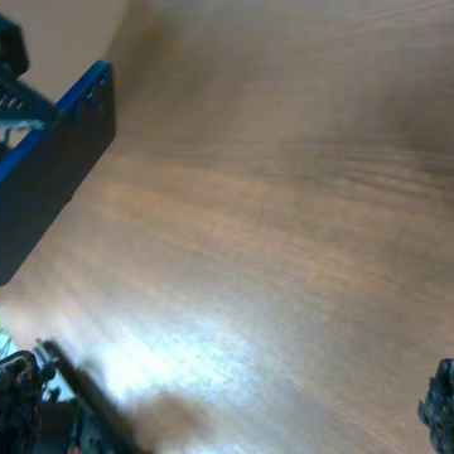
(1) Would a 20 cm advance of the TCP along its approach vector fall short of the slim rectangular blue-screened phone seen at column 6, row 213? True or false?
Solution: False
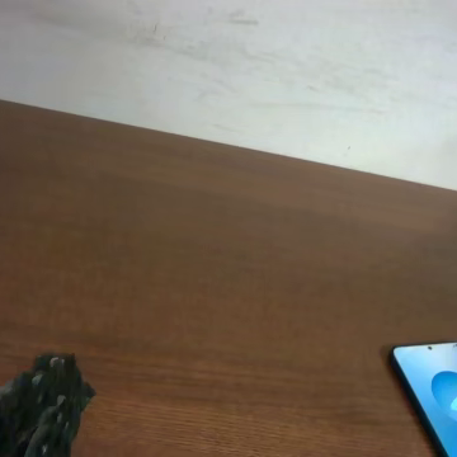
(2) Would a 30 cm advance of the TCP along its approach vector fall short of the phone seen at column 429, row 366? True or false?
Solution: False
